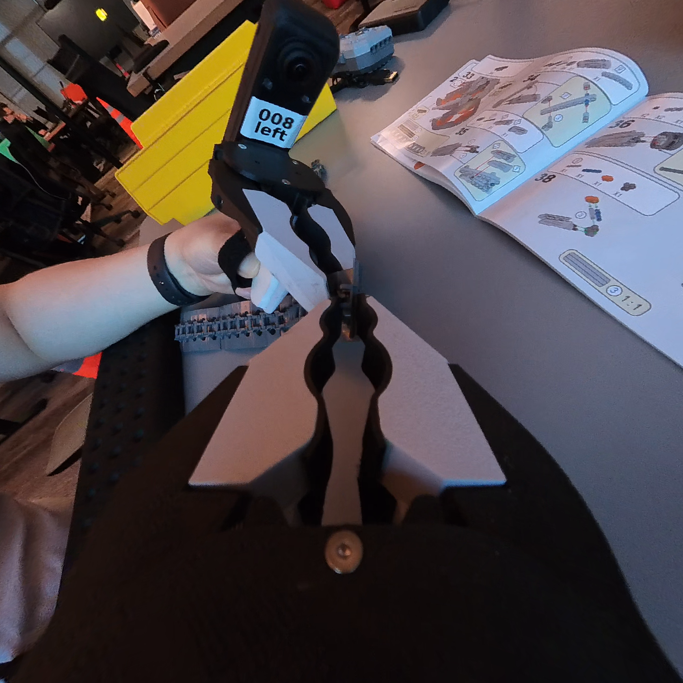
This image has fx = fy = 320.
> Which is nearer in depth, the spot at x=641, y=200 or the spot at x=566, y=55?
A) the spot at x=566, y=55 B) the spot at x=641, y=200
B
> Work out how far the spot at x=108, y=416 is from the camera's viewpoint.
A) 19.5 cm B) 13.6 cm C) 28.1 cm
C
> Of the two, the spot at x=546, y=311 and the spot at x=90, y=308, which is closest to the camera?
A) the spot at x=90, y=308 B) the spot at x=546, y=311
B
